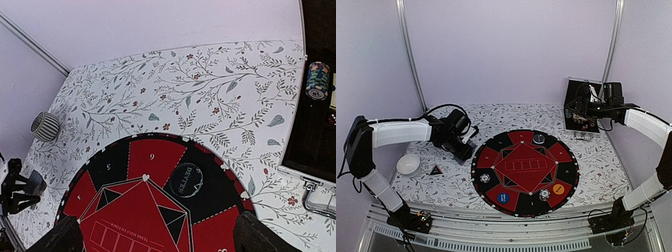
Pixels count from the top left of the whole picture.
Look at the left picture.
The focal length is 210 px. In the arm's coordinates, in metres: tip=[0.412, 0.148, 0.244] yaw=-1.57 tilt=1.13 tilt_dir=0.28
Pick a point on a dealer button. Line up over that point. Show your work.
Dealer button: at (187, 179)
Spot straight below the gripper: (238, 234)
Offset right in the picture ~ -0.071 m
Offset up in the picture ~ 0.103 m
Picture right, in the arm's axes = (cos(yaw), sin(yaw)) = (cos(-1.57), sin(-1.57)) = (0.001, -1.000)
Picture up, in the arm's axes = (-sin(yaw), cos(yaw)) = (1.000, 0.001)
Move = offset right * picture right + offset up * picture up = -0.071 * (0.001, -1.000) + 0.103 * (1.000, 0.001) = (0.103, 0.071) m
New position = tip + move = (0.412, 0.148) + (0.103, 0.071) = (0.515, 0.219) m
Distance to move = sqrt(0.103**2 + 0.071**2) = 0.125 m
Lined up already (within 0.02 m)? 0.125 >= 0.02, so no
